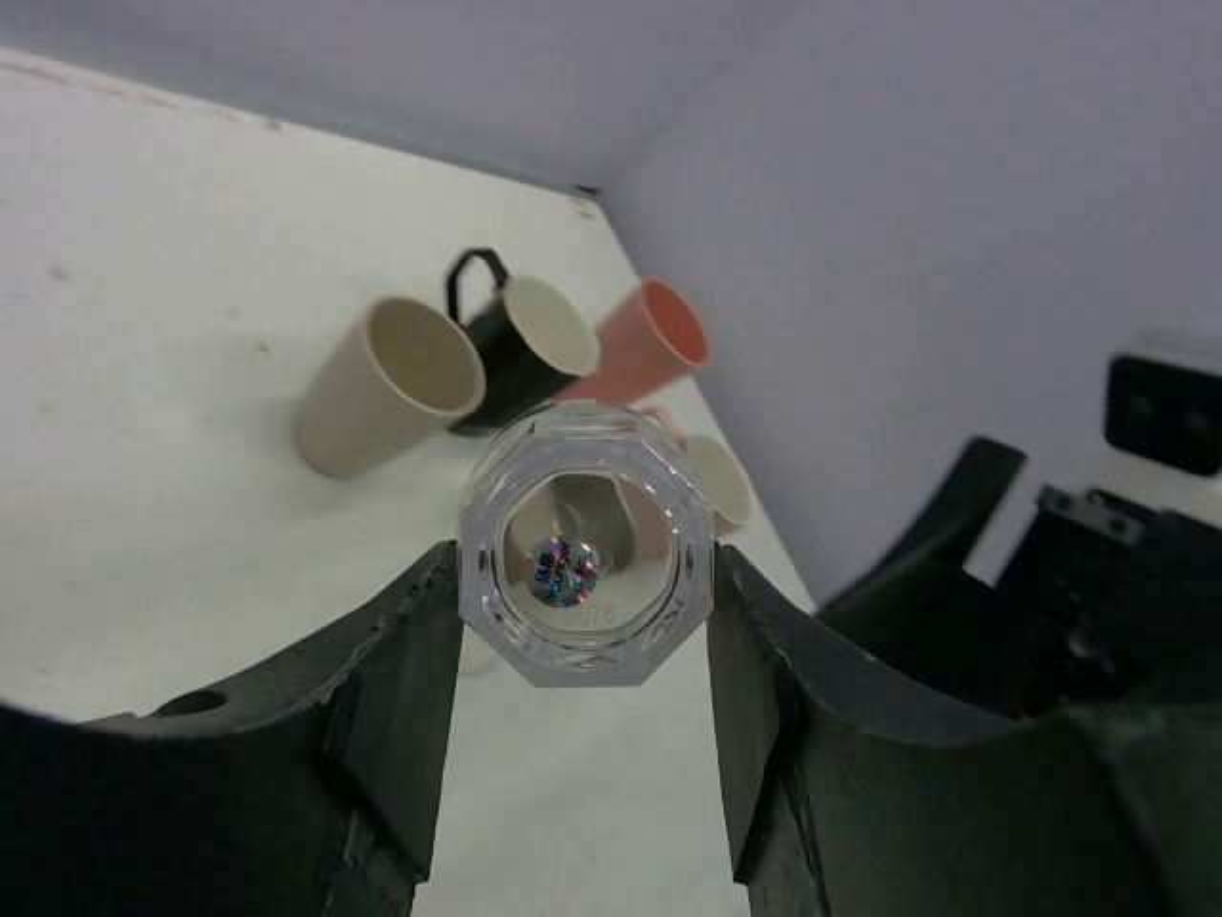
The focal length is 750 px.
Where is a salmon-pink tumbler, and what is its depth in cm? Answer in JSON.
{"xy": [655, 342], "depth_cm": 59.5}
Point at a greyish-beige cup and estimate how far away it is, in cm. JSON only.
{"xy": [379, 419], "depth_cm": 39.7}
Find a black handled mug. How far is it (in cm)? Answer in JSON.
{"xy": [531, 339], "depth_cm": 51.8}
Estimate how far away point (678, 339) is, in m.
0.664
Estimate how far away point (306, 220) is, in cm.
53.8
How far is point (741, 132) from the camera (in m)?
0.889
